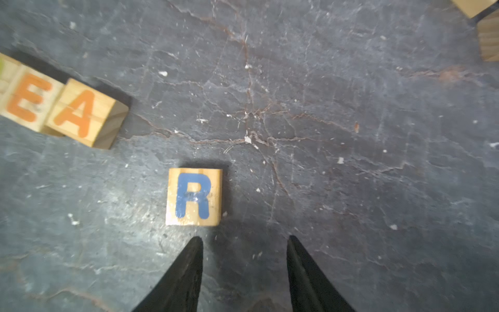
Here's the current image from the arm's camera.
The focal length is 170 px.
### With the gripper opened to 50 mm, will the block at pixel [195, 185] fit between the fingers?
yes

### What's the range from the camera to the block at pixel [195, 185]?
100 mm

